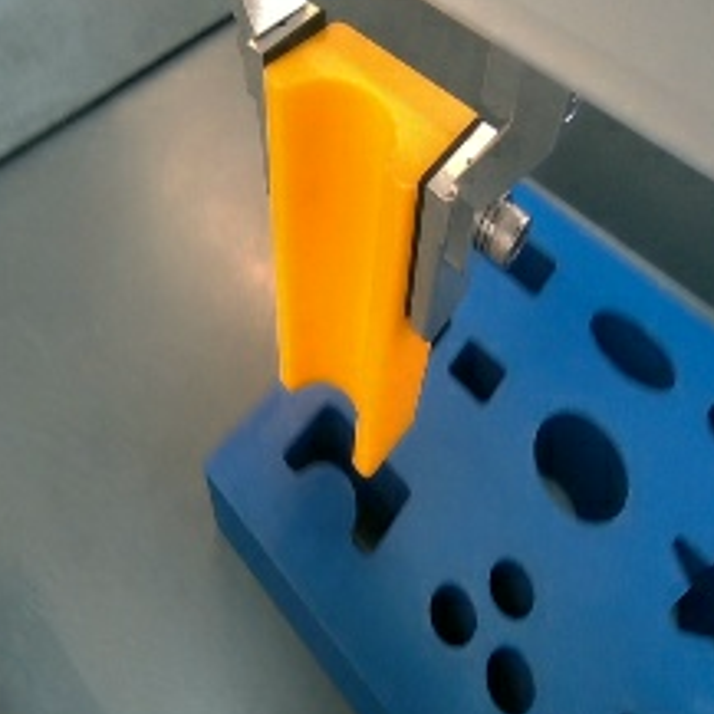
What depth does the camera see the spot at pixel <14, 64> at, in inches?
about 14.0 in
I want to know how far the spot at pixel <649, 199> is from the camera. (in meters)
about 0.355 m
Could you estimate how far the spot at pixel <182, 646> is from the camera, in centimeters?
about 23.3 cm
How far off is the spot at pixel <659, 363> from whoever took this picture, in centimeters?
about 27.7 cm
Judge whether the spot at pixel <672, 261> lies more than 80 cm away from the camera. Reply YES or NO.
NO
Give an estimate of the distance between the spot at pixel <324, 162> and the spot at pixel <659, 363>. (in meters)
about 0.224 m
